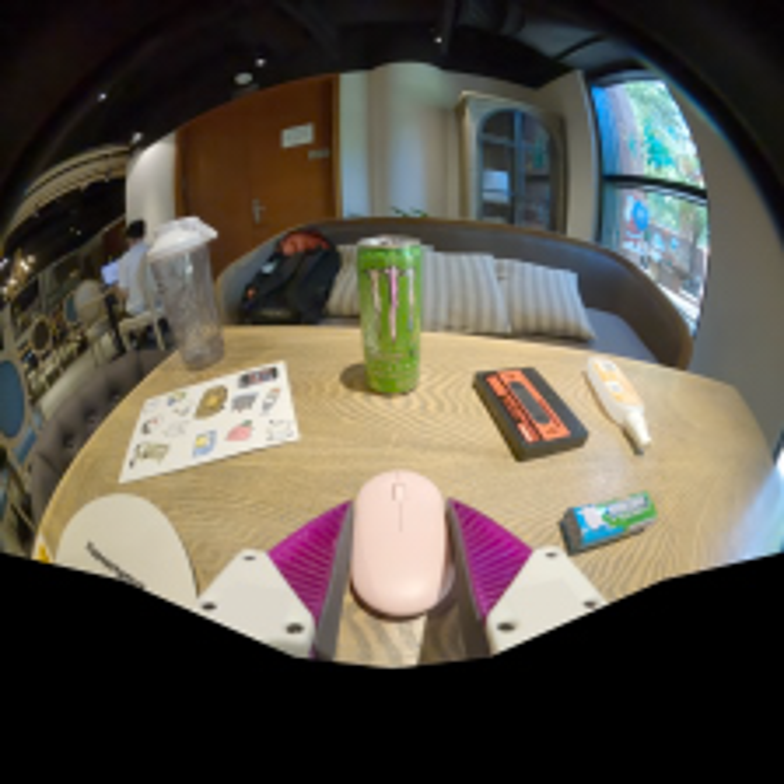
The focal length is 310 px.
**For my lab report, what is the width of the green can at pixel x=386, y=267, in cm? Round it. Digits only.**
5

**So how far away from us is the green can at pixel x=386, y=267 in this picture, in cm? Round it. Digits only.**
24

